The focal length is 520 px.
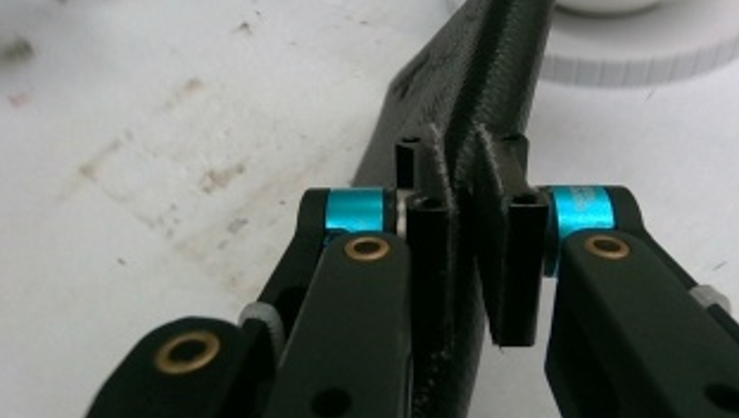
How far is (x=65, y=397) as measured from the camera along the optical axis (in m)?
0.196

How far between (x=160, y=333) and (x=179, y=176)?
196mm

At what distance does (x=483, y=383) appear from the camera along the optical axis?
0.532ft

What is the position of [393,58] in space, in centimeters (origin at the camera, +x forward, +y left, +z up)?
(26.4, -1.3, 7.8)

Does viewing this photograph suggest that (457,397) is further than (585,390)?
Yes

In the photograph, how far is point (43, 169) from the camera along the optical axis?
0.898ft

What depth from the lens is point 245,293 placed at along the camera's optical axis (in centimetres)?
20.3

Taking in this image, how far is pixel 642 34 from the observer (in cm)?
21.5

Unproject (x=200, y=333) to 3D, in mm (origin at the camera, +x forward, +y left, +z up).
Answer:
(64, 20, -15)

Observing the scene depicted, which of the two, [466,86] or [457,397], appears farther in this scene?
[466,86]

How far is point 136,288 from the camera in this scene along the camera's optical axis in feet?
0.710

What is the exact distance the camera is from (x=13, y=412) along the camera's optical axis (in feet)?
0.649

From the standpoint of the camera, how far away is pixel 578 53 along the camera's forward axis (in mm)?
219

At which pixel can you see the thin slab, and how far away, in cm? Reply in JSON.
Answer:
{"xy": [488, 55], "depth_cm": 13.8}

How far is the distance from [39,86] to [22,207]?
0.324ft

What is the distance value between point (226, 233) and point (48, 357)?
0.078 m

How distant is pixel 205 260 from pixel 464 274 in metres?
0.143

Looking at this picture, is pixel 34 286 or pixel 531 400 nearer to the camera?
pixel 531 400
